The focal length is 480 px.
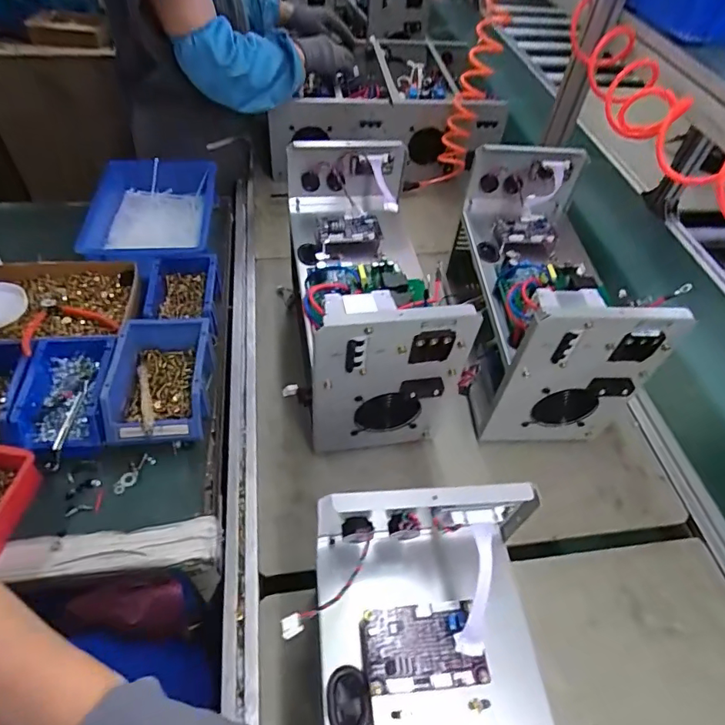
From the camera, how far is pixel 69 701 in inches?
10.79

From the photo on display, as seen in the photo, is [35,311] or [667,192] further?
[667,192]

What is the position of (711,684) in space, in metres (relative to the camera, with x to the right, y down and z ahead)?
(0.396, 0.365, 0.549)

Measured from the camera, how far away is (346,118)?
1009mm

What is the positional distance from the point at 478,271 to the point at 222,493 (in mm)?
495

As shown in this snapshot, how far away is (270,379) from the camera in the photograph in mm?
755

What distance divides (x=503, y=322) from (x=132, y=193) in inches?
30.67

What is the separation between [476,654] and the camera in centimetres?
37.5

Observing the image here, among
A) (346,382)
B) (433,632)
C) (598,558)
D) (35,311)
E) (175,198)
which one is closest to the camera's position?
(433,632)

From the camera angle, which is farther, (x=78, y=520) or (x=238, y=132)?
(x=238, y=132)

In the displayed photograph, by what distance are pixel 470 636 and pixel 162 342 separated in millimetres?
575

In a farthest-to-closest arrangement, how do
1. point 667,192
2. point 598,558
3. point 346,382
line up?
point 667,192
point 598,558
point 346,382

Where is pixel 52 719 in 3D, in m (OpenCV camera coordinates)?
(-0.171, 0.197, 0.268)

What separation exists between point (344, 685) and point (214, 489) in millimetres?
323

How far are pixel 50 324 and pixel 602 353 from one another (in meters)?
0.77

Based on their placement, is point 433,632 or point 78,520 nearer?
point 433,632

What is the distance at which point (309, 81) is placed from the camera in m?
1.05

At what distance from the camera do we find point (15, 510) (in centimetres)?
59.4

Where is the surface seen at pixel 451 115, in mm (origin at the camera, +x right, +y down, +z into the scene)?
(189, -523, 1028)

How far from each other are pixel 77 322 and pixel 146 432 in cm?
23.2

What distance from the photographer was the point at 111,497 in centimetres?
61.7

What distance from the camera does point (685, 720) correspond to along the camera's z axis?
0.53 m

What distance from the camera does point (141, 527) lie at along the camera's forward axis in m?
0.60
